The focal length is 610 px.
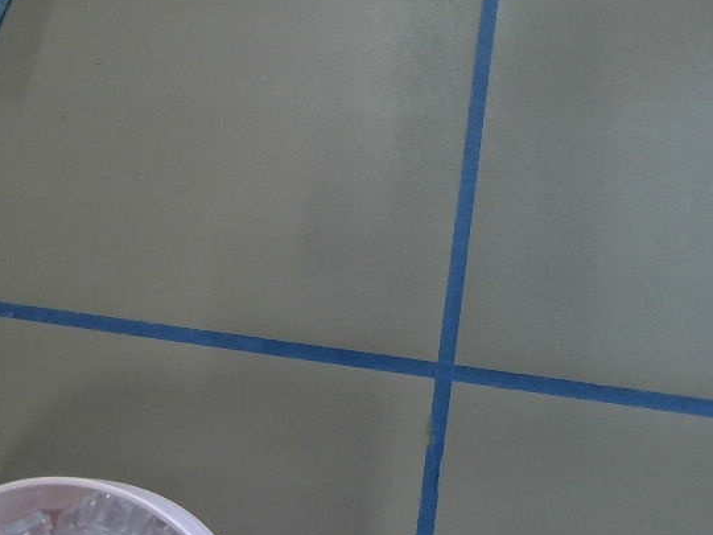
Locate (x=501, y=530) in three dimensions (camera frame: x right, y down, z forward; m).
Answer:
(0.085, 0.154, 0.357)

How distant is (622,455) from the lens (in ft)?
1.18

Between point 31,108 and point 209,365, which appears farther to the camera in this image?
point 31,108

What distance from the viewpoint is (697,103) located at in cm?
39.1

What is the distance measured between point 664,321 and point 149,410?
0.32m

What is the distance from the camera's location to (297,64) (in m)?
0.42

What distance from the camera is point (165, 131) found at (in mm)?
416

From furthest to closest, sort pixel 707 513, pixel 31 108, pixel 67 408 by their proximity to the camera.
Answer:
pixel 31 108 → pixel 67 408 → pixel 707 513

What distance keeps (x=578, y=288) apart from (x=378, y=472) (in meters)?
0.17

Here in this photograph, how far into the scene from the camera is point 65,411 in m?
0.39

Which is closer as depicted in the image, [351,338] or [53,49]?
[351,338]

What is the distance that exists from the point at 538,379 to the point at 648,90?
19.6cm

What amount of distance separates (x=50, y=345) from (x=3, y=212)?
0.332 ft

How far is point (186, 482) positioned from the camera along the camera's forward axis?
1.228ft

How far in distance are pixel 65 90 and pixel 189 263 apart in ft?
0.52

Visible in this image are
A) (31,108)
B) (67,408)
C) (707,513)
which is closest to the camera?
(707,513)

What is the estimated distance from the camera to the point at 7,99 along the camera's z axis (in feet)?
1.41

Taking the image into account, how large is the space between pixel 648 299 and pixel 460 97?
0.564 feet

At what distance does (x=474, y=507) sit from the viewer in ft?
1.18

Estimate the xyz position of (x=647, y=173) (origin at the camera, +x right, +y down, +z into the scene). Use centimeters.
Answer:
(18.0, -5.8, 38.6)

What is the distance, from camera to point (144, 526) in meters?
0.32

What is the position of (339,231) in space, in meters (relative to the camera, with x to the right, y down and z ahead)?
(-0.011, -0.023, 0.394)
